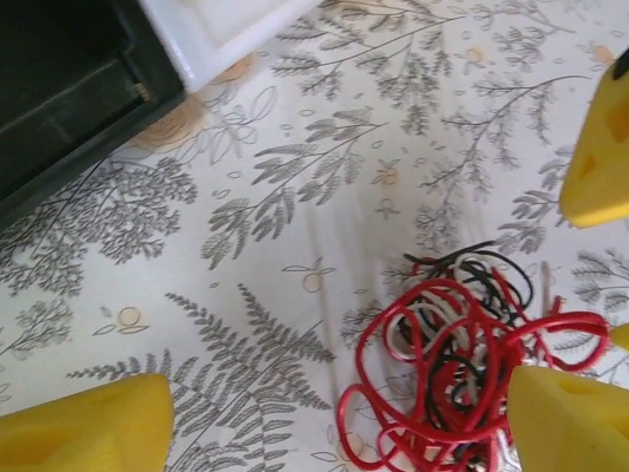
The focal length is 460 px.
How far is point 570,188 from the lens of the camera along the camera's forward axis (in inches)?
4.70

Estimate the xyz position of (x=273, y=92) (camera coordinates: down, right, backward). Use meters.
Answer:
(-0.068, -0.020, -0.218)

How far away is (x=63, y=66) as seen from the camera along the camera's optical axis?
0.197 m

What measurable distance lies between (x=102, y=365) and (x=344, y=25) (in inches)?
7.69

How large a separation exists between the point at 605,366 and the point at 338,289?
137 millimetres

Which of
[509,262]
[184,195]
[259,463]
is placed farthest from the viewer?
[509,262]

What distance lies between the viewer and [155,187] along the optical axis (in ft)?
0.635

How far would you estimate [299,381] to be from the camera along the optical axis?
185mm

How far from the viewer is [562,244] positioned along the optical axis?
230 millimetres

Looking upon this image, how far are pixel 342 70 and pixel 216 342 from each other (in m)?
0.144

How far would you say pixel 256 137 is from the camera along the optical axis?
0.209 meters

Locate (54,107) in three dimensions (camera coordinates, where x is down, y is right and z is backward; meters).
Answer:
(-0.042, -0.084, -0.150)

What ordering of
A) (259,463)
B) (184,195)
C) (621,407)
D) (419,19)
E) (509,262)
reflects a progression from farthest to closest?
(419,19)
(509,262)
(184,195)
(259,463)
(621,407)

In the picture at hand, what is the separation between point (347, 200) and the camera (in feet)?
0.692

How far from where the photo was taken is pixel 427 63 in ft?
0.797

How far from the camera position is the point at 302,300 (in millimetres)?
194

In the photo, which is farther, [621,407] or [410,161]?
[410,161]

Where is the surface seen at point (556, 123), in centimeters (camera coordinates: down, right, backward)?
(-6.3, 13.6, -25.1)

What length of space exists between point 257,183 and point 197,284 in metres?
0.051

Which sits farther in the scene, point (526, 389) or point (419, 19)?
point (419, 19)

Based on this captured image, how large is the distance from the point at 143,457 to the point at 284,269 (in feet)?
0.381

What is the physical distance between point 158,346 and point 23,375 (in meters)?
0.046

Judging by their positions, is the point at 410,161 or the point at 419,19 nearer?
the point at 410,161
